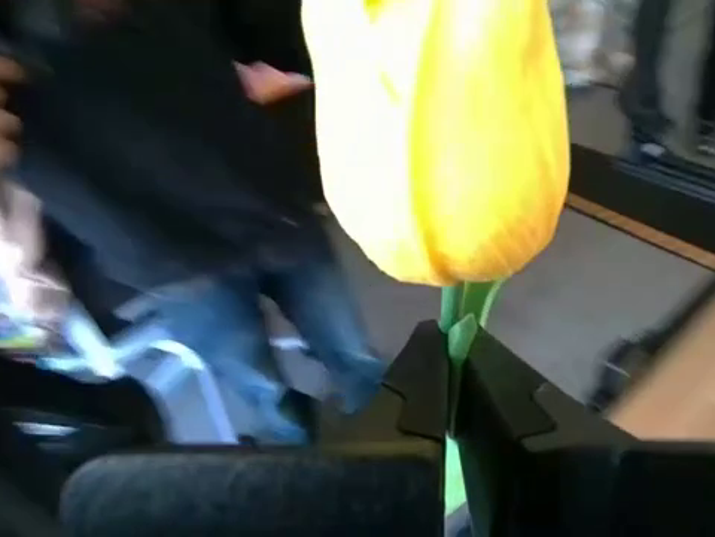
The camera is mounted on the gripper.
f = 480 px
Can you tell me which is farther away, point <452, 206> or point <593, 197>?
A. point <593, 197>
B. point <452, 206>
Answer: A.
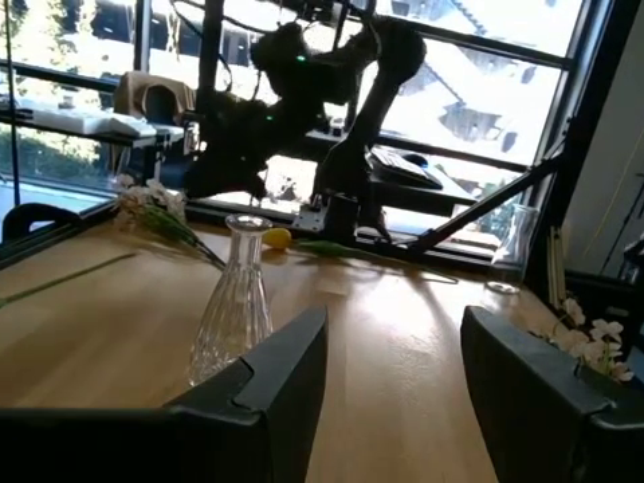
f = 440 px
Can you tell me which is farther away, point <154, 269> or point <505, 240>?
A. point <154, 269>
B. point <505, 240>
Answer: B.
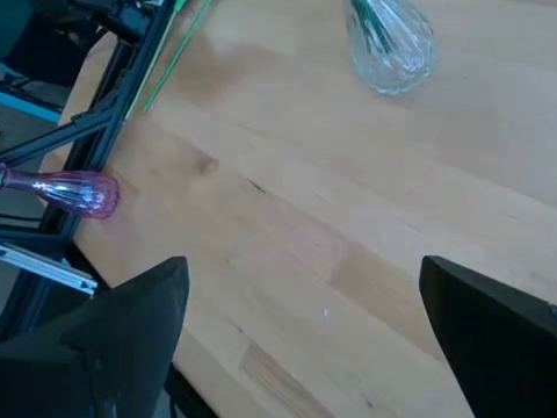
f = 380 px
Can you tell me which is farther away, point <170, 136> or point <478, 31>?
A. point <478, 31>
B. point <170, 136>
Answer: B.
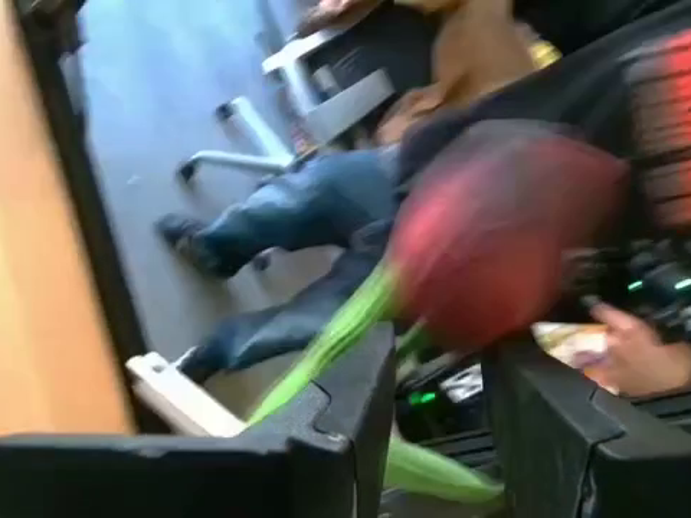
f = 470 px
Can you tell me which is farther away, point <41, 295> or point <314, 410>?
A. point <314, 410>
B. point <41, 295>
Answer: B.
